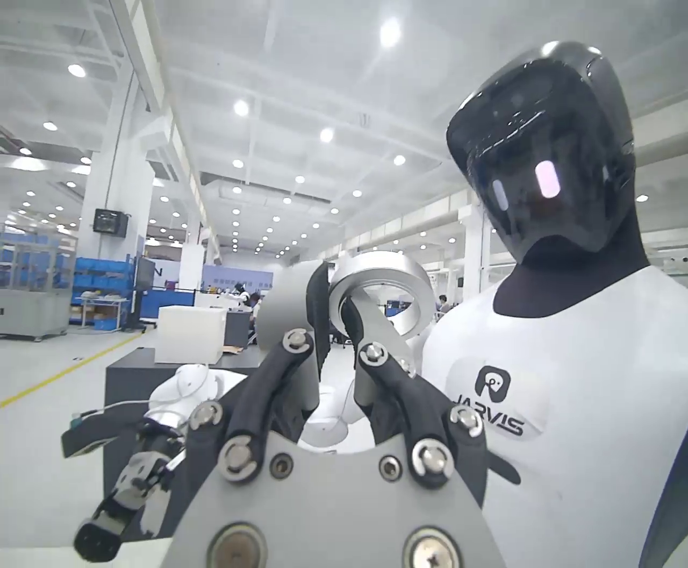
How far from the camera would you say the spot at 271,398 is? Close to 3 in.
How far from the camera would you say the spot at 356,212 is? Close to 312 in.
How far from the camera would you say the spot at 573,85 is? Close to 8 in.
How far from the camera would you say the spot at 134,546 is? Close to 19 in.
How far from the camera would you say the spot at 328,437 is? Close to 22 in.
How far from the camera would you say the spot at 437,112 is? Close to 175 in.
